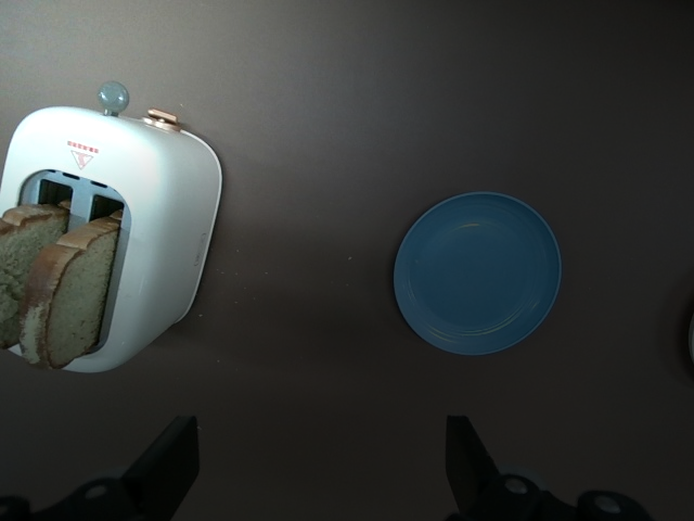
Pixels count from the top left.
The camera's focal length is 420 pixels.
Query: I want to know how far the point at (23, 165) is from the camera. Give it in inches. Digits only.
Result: 12.8
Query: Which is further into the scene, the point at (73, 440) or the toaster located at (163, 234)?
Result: point at (73, 440)
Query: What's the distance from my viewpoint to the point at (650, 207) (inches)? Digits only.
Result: 20.0
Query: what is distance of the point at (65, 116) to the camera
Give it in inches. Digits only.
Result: 12.7
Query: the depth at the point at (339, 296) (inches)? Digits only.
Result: 20.7
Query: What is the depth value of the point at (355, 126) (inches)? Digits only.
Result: 19.0
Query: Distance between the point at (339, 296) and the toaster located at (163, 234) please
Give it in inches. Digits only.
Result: 9.2
